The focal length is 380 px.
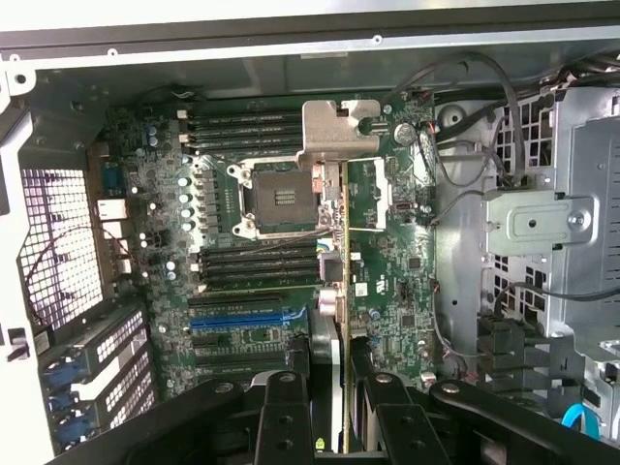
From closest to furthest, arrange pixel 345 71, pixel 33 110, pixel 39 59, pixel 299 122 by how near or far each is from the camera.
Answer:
pixel 39 59 → pixel 33 110 → pixel 345 71 → pixel 299 122

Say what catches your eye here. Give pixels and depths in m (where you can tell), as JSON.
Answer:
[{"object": "processor socket", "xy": [282, 199], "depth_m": 0.356}, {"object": "gpu", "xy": [344, 272]}]

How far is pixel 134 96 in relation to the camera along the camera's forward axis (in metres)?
0.312

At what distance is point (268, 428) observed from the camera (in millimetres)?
80

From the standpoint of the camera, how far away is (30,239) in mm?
243

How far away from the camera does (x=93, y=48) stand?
0.195 metres

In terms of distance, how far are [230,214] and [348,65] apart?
0.171 meters

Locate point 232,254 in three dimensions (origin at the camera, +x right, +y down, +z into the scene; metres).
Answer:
(-0.073, 0.016, 0.363)

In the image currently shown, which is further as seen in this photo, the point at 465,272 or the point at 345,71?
the point at 465,272

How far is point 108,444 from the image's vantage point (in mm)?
78

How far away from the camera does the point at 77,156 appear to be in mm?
299

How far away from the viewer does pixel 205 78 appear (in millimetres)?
285

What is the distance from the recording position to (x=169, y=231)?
1.178 ft

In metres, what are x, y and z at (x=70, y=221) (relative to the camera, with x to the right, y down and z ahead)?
(-0.183, -0.012, 0.290)

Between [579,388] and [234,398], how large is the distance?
0.335 m

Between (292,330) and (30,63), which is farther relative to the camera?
(292,330)

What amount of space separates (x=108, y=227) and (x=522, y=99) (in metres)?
0.385

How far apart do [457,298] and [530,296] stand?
0.081 metres
